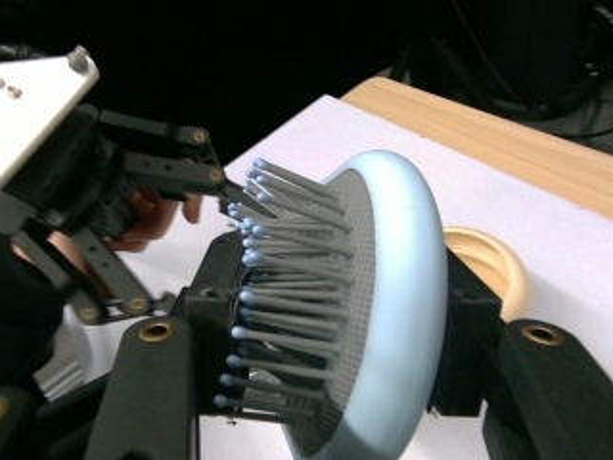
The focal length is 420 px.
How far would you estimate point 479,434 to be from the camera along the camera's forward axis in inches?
12.47

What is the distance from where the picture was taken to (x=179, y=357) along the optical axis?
6.2cm

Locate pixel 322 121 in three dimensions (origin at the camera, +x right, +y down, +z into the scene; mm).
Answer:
(24, -164, 634)

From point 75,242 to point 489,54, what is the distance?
1539 millimetres

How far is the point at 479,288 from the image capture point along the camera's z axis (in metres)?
0.078

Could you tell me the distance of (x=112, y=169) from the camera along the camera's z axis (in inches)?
7.89

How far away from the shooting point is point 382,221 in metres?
0.077

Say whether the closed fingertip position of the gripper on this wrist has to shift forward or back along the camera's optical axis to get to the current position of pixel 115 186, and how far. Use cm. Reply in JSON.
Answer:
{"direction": "forward", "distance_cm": 9.1}

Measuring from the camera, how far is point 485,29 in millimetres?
1368

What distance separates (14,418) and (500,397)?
0.235 ft

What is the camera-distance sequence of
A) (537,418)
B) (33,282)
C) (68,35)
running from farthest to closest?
(68,35)
(33,282)
(537,418)

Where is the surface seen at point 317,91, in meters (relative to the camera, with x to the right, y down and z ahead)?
(0.036, -0.489, 1.471)

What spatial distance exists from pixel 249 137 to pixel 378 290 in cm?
136.9

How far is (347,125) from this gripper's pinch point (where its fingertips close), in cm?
52.4

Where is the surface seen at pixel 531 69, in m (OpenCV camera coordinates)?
(0.719, -0.513, 1.371)

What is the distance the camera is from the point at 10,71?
151mm

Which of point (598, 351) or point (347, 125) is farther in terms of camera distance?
point (347, 125)

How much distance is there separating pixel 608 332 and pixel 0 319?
44.8 cm

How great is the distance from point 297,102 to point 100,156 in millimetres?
1311

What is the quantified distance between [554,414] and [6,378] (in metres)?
0.342

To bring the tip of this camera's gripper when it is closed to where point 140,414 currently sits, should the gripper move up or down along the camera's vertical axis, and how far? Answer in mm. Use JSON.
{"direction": "down", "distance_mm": 17}

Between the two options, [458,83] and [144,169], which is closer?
[144,169]

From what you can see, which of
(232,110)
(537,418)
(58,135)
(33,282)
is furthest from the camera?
(232,110)

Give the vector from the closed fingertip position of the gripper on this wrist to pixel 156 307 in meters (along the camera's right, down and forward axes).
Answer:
(-0.071, 0.029, 0.075)

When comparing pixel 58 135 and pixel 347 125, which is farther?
pixel 347 125

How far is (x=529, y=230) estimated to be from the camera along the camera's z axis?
41.6cm

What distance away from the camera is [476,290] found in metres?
0.077
